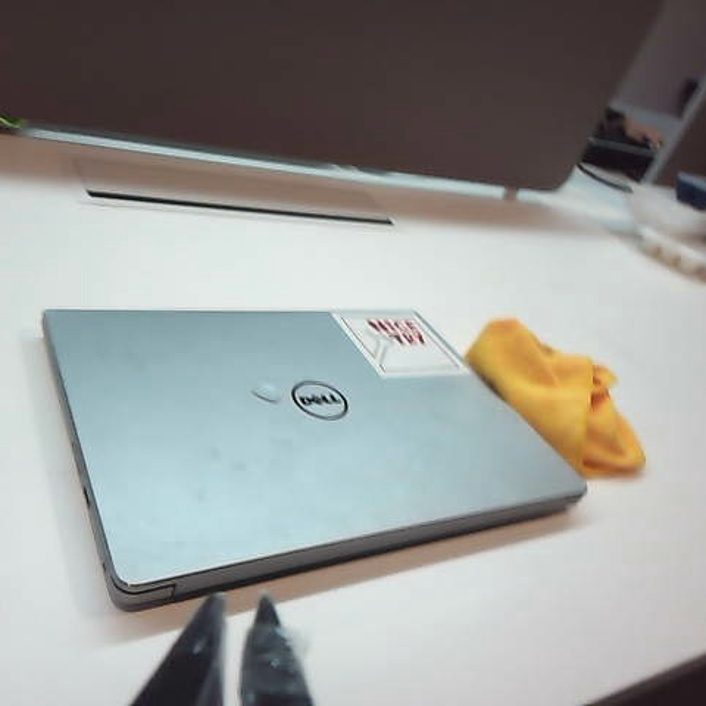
How far forward of the tool tip is the round dark logo, along the tool axis?
[A] 10 cm
[B] 18 cm
[C] 56 cm
[D] 32 cm
D
